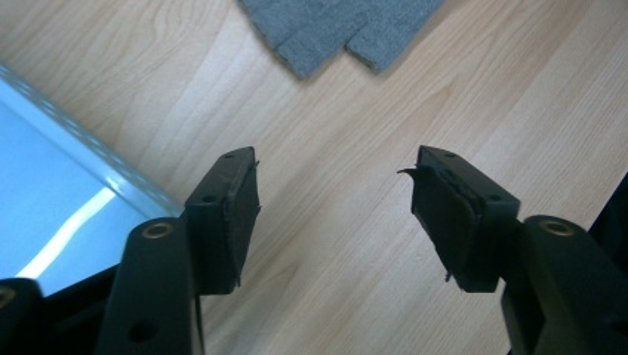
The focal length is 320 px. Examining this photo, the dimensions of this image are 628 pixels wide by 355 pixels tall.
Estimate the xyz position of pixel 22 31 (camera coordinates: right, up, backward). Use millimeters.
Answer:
(-169, 85, -186)

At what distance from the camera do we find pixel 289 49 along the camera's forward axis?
191mm

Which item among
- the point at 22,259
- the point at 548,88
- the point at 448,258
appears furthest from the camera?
the point at 548,88

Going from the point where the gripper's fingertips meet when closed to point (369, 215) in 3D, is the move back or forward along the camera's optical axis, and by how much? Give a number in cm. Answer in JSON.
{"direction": "forward", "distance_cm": 7.8}

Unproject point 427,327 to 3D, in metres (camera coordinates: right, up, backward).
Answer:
(0.064, -0.085, -0.181)

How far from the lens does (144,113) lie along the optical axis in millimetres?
184

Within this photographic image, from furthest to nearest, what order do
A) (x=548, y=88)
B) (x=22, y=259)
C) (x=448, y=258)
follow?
(x=548, y=88)
(x=22, y=259)
(x=448, y=258)

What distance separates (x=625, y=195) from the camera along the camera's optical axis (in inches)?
8.03

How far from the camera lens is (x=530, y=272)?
0.063m

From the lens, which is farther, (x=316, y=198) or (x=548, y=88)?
(x=548, y=88)

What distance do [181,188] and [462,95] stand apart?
179mm

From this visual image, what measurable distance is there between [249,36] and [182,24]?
4.1 centimetres

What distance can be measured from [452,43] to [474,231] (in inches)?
6.80

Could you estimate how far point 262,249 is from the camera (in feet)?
0.586

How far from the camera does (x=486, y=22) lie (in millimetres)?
210

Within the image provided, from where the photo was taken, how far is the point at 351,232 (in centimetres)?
18.4

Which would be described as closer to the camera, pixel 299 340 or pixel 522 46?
pixel 299 340

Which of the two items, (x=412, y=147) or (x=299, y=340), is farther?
(x=412, y=147)

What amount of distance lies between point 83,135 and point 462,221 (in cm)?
17.0

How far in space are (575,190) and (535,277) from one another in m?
0.184

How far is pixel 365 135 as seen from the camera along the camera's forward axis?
0.192 meters

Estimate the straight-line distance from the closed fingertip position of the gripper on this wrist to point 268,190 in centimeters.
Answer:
8.2

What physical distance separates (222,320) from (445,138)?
16.6 cm

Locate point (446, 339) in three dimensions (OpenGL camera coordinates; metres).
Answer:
(0.075, -0.092, -0.181)

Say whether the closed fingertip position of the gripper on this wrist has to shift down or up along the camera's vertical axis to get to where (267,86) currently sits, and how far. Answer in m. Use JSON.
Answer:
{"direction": "up", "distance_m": 0.050}

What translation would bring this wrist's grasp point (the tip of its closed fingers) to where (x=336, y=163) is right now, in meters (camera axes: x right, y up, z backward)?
(0.009, 0.004, -0.081)

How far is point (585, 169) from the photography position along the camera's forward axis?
0.202 meters
